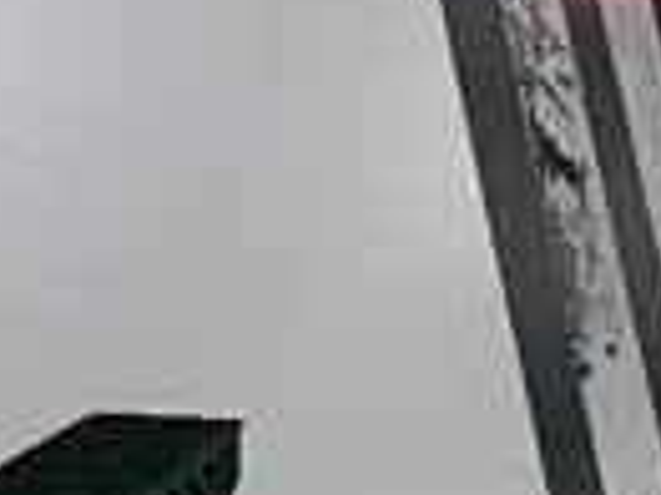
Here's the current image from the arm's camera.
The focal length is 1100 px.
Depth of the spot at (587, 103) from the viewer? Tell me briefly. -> Roughly 2954mm from the viewpoint.
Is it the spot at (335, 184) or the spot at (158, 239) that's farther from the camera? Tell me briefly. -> It would be the spot at (335, 184).
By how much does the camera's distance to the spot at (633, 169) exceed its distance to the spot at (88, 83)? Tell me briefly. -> by 2698mm
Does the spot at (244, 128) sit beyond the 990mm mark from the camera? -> Nope.
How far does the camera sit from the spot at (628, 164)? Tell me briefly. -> About 3118mm.
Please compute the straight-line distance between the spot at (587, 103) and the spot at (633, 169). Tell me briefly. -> Roughly 299mm in a straight line.
